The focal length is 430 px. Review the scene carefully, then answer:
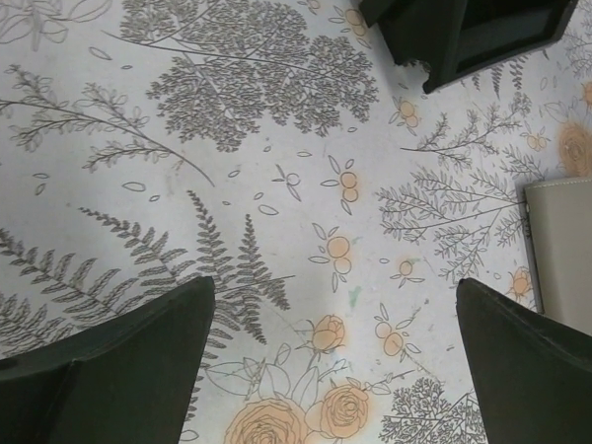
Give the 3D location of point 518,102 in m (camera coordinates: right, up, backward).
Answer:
(0.154, 0.083, -0.280)

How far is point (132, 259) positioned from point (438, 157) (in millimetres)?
175

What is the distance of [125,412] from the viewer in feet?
0.302

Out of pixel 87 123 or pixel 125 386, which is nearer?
pixel 125 386

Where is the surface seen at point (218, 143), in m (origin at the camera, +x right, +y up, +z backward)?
(-0.036, 0.037, -0.205)

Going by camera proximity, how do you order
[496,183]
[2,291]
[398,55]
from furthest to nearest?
[496,183] → [398,55] → [2,291]

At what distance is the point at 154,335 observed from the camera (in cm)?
10.6

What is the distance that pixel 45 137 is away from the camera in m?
0.182

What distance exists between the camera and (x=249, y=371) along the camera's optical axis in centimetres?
19.6

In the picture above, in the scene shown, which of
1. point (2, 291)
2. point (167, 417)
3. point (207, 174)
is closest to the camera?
point (167, 417)

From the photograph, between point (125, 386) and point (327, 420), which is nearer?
point (125, 386)

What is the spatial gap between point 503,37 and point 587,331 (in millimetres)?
188

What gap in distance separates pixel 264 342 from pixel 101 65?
5.57 inches

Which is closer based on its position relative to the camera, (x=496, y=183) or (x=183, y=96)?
(x=183, y=96)

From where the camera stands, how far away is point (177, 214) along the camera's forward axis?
194 mm

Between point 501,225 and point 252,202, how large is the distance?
0.532 ft

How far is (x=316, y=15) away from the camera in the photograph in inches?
9.17

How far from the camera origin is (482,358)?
11.7 cm

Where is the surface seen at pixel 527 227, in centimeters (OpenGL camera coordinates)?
(15.5, -0.4, -26.8)

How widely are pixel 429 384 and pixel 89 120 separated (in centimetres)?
21.1

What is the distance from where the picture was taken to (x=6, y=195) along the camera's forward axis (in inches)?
6.88

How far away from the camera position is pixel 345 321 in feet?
0.705

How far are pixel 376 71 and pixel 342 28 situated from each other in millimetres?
30
